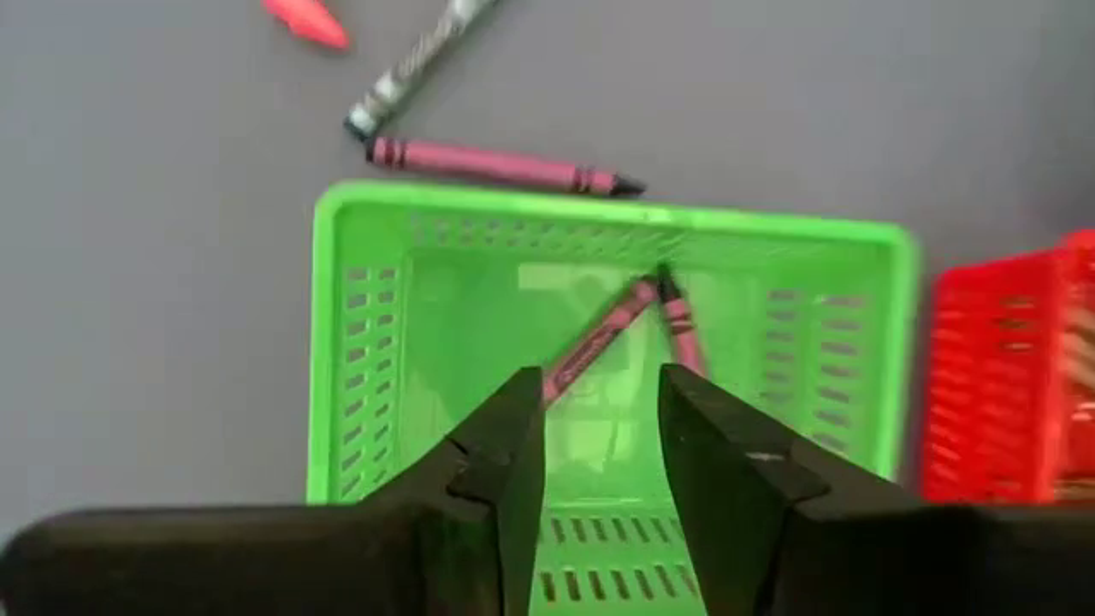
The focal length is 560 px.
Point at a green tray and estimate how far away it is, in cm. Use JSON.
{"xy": [466, 274], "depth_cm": 18.4}
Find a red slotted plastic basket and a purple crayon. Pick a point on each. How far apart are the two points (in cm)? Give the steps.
Red slotted plastic basket: pixel (1010, 430), depth ≈ 17.0 cm
Purple crayon: pixel (389, 153), depth ≈ 17.4 cm
Gap in the image plane ≈ 21.1 cm
Depth gap = 17.4 − 17.0 = 0.4 cm
Total distance = √(gap in the image plane² + depth gap²) = √(21.1² + 0.4²) = 21.1 cm
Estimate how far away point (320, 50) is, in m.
0.175
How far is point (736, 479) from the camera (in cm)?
7.1
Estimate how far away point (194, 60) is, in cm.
17.0
